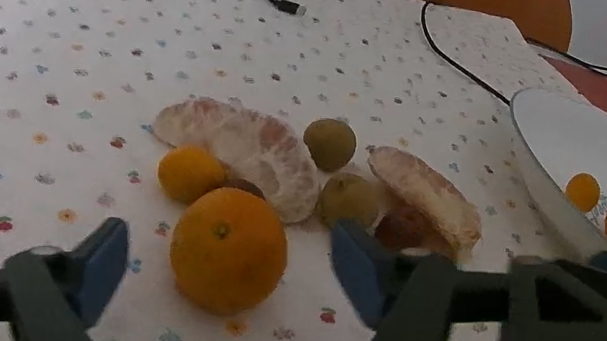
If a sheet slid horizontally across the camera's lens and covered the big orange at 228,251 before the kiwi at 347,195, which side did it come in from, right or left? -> Left.
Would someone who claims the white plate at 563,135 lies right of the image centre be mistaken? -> No.
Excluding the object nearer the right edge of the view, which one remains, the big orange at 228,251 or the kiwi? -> The big orange.
